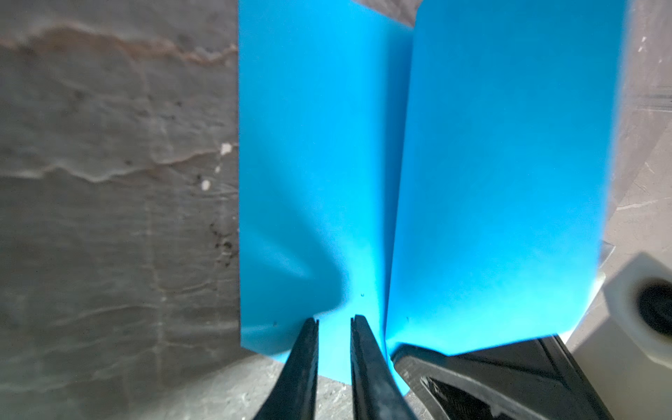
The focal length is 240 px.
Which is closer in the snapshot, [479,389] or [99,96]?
[99,96]

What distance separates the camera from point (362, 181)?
8.0cm

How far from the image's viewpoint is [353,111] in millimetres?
72

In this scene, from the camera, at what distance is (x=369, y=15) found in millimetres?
68

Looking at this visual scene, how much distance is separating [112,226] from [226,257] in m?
0.026

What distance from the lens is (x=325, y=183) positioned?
74 millimetres

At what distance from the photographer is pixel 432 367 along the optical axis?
0.115 meters

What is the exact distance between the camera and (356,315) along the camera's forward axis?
94mm

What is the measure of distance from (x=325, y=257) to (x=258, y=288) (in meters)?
0.024

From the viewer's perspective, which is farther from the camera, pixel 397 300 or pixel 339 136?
pixel 397 300

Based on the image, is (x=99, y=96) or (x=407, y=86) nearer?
(x=99, y=96)

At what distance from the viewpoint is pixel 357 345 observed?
0.268 ft

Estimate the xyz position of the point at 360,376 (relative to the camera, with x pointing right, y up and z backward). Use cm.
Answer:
(0.8, -5.1, -7.2)

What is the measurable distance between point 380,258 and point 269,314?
4.7 centimetres

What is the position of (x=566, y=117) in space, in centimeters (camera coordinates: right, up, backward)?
(5.4, 1.8, -5.5)

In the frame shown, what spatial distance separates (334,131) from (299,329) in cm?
7.0

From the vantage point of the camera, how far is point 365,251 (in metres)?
0.091
